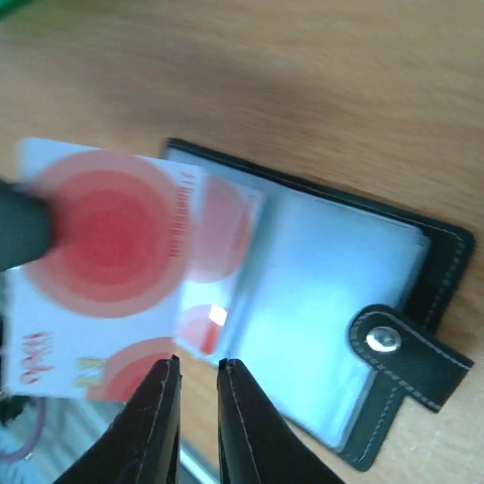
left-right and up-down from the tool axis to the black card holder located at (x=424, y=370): Right: 7.3 cm and down: 2.2 cm.
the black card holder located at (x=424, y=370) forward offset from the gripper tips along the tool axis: 2.6 cm.
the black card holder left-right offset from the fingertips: Right: 7.3 cm.
